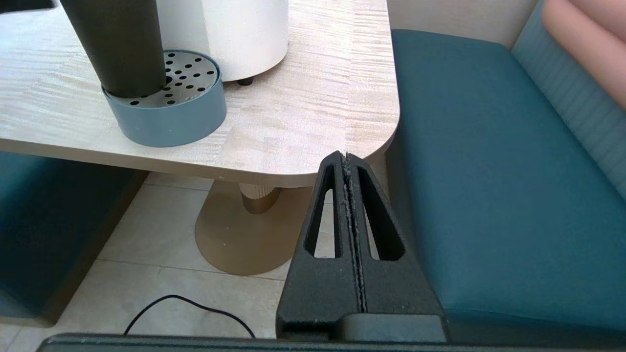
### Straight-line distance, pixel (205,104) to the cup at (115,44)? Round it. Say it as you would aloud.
Nine centimetres.

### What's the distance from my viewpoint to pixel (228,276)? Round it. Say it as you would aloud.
One hundred centimetres.

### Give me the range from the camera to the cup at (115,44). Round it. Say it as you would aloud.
Twenty-eight centimetres.

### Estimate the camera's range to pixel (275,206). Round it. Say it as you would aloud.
One hundred nineteen centimetres.

